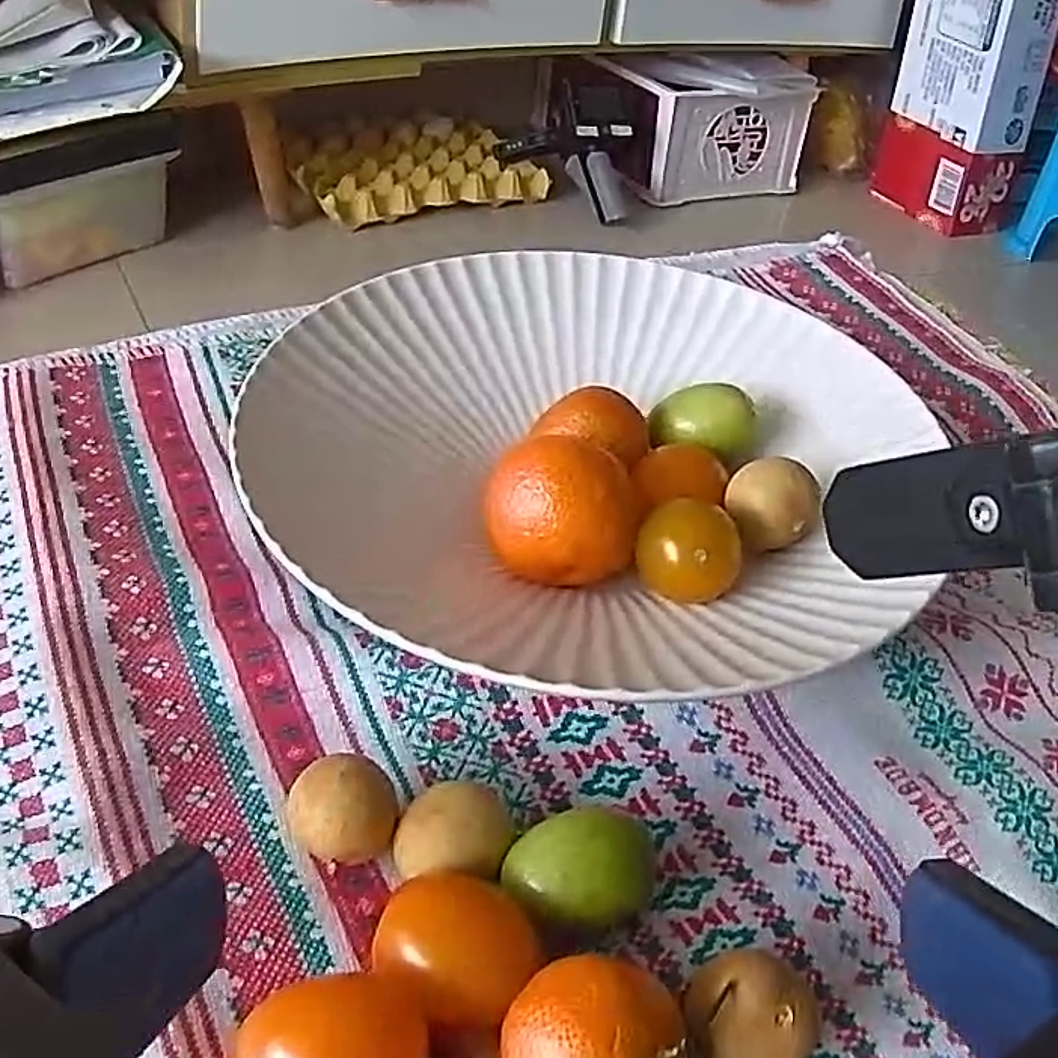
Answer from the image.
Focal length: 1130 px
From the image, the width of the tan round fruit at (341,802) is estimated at 2.5 cm.
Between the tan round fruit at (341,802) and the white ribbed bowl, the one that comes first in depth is the tan round fruit.
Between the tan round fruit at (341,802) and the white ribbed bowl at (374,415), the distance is 14.5 cm.
